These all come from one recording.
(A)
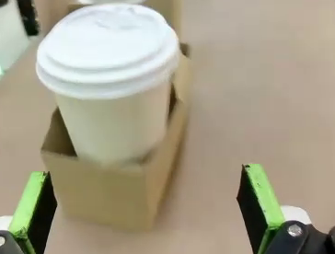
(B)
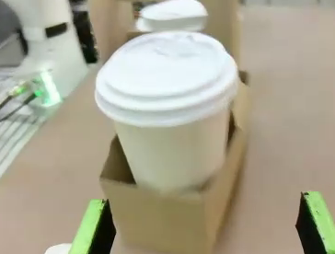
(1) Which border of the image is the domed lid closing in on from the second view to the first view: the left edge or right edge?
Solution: Left edge.
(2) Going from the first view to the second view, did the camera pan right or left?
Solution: Left.
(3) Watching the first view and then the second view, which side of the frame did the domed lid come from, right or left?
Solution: Left.
